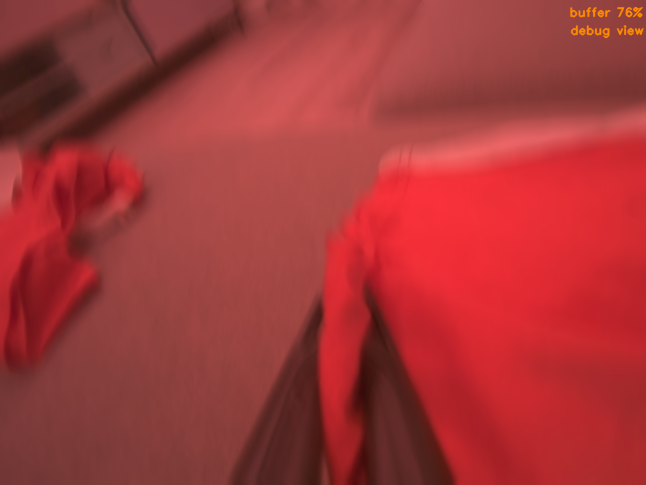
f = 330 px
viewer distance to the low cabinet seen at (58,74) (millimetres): 1687
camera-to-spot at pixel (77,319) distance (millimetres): 226
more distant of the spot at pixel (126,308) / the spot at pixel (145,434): spot at pixel (126,308)
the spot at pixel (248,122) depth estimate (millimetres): 1405
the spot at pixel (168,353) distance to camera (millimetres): 182
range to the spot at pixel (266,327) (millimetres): 173
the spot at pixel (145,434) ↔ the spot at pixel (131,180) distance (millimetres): 231
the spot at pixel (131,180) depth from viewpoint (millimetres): 311
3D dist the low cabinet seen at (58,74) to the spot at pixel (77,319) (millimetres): 2028
